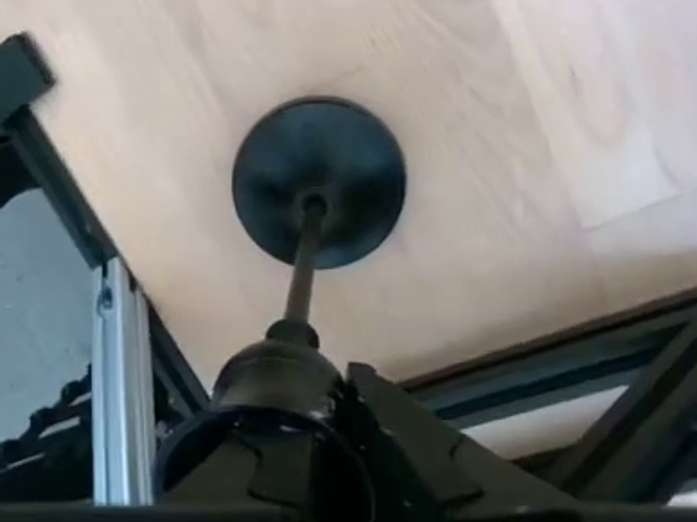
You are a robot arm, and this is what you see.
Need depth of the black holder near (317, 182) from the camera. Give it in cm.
22.7 cm

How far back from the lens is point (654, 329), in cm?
22.2 cm

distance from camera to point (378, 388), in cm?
9.4 cm

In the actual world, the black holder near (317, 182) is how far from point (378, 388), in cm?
14.4 cm

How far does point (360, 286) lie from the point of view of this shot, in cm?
25.7 cm

